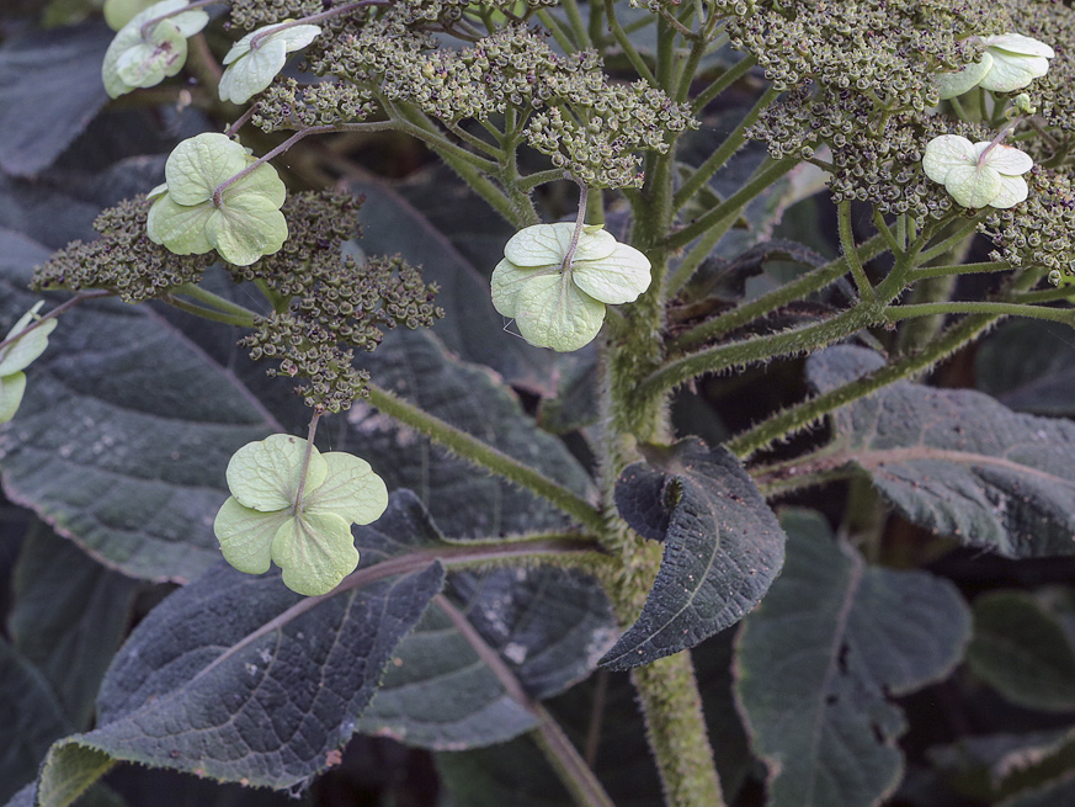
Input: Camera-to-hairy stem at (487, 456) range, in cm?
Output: 34.5 cm
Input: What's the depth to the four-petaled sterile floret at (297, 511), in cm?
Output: 30.2 cm
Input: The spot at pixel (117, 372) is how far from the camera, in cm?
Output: 42.5 cm
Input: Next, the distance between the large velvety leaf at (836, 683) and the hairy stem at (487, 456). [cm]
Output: 13.0 cm
